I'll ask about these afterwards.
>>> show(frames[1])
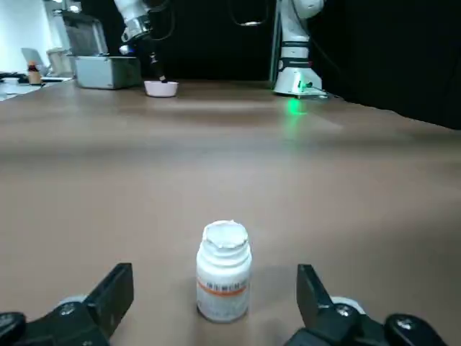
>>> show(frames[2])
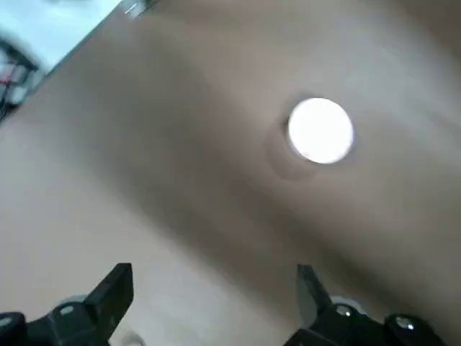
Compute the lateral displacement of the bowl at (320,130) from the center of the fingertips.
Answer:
169 millimetres to the right
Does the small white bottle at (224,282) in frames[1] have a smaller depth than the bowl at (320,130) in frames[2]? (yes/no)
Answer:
yes
